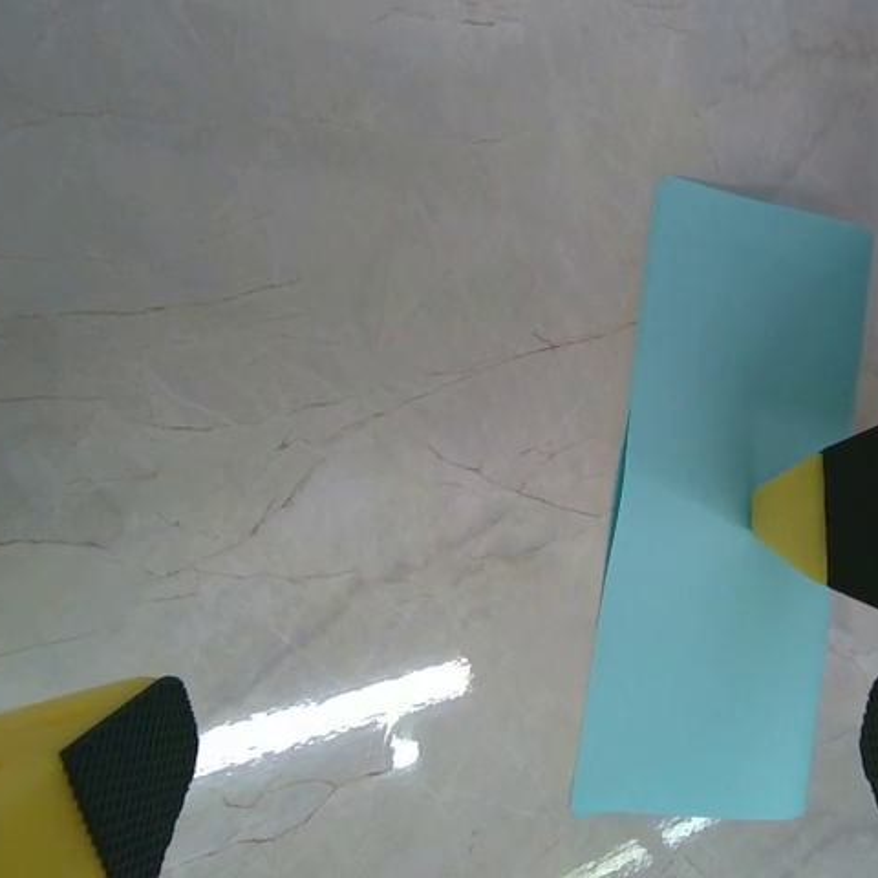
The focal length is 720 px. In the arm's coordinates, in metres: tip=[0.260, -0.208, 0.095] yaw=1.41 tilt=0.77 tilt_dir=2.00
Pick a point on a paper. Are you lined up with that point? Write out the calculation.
Paper: pixel (728, 458)
Going straight down, the gripper lands at: (293, 592)
Gap right in the image ≈ 0.146 m
Gap up in the image ≈ 0.021 m
Image right, in the arm's axes = (cos(yaw), sin(yaw)) = (cos(1.41), sin(1.41)) = (0.160, 0.987)
Image up, in the arm's axes = (-sin(yaw), cos(yaw)) = (-0.987, 0.160)
Move = gap right × image right + gap up × image up = 0.146 × (0.160, 0.987) + 0.021 × (-0.987, 0.160) = (0.003, 0.147) m
New position = tip + move = (0.260, -0.208) + (0.003, 0.147) = (0.263, -0.061) m
Distance to move = √(0.003² + 0.147²) = 0.147 m
Lined up (within 0.02 m)? 0.147 ≥ 0.02, so no
